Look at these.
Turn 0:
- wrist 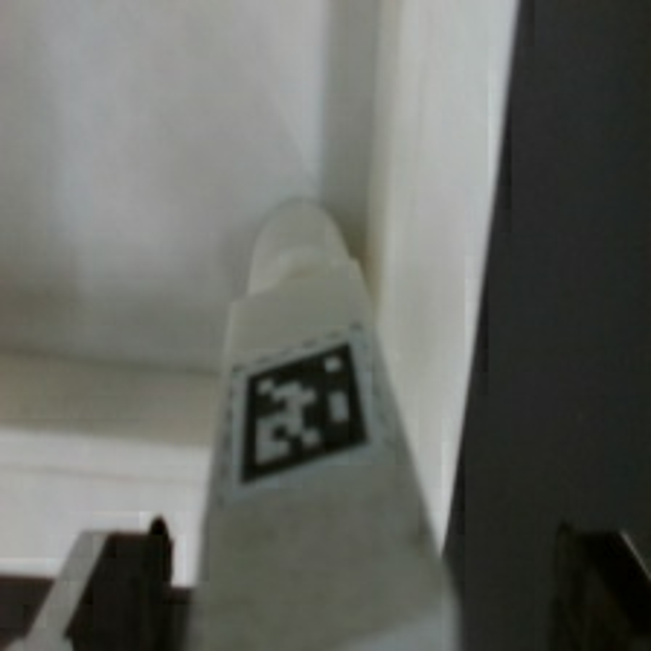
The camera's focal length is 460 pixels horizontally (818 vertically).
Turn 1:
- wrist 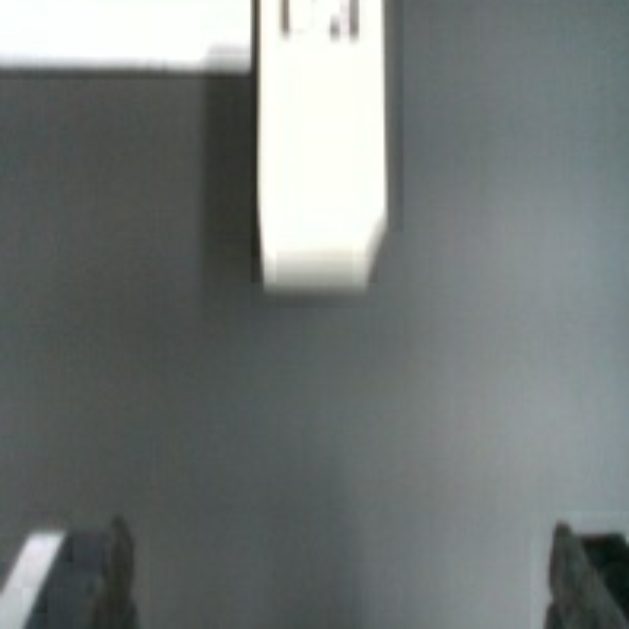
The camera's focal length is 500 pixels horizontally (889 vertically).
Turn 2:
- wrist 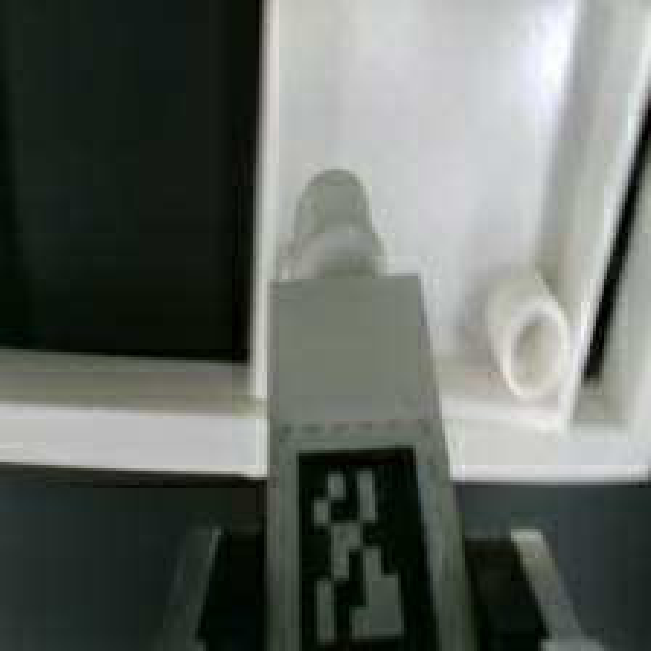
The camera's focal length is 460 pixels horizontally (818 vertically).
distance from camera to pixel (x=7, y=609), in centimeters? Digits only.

28.2

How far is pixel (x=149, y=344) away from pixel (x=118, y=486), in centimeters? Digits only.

5.7

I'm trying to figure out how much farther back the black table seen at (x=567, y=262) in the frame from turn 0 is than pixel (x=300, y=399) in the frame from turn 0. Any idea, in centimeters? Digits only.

7.6

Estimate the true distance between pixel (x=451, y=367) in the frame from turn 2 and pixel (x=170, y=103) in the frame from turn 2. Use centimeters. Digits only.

15.8

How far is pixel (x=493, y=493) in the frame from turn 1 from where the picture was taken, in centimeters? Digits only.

15.2

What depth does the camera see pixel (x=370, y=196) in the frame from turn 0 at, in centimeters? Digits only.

14.1

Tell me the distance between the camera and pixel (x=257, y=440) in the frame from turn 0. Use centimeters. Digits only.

7.6

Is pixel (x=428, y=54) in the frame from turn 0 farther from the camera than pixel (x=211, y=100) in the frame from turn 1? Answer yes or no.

No

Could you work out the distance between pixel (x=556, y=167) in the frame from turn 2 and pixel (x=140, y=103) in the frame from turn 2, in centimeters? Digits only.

20.0

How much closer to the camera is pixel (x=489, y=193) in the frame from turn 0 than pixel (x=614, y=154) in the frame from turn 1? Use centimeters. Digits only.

5.4

